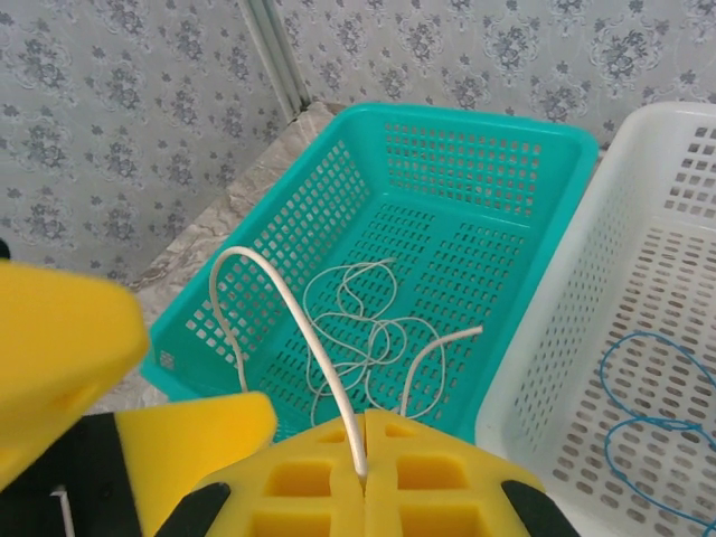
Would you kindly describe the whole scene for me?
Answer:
Yellow gripper fingers hold a white cable above a teal plastic basket that has more thin white cord inside. To the right is a white basket with a blue cable in it. Behind them is a wall covered in grey floral wallpaper.
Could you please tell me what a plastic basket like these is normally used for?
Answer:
Storing and carrying small items.
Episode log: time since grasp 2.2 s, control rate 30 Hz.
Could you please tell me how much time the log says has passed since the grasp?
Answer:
The log says 2.2 s have passed since the grasp.
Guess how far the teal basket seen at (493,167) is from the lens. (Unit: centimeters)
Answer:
43.0
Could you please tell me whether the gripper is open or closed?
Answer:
The gripper looks closed, with its yellow fingers pressed together.
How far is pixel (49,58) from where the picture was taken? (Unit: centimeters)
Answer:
46.4
